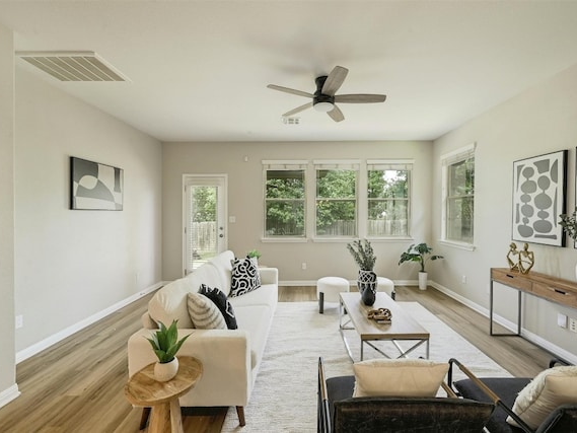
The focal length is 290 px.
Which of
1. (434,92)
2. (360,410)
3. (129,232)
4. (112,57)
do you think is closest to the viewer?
(360,410)

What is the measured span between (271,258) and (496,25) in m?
4.55

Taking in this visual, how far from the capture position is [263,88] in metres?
3.20

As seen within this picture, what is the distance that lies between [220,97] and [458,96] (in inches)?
111

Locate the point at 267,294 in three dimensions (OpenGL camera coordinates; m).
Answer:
(-0.24, -0.89, -3.36)

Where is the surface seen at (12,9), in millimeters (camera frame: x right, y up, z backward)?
(-1858, 1395, -2015)

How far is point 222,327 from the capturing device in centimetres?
207

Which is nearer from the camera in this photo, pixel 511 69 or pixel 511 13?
pixel 511 13

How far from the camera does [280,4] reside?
1.93 meters

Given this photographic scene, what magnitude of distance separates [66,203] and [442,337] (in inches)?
176

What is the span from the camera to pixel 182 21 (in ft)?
6.93

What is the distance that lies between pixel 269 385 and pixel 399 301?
113 inches

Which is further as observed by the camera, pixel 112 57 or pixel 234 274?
pixel 234 274

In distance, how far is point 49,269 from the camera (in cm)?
314

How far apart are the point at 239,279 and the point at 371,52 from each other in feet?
8.87

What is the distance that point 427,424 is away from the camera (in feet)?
3.37

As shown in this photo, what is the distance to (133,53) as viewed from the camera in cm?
254

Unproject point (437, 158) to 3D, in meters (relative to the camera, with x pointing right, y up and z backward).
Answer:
(2.75, 1.07, -5.35)

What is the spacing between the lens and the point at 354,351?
9.52 ft

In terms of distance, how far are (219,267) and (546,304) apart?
3.47 m

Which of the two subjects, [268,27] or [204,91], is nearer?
[268,27]

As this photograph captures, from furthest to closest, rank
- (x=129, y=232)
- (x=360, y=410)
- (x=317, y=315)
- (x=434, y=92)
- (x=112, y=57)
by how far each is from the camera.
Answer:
1. (x=129, y=232)
2. (x=317, y=315)
3. (x=434, y=92)
4. (x=112, y=57)
5. (x=360, y=410)

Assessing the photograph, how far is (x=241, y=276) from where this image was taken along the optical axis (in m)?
3.53
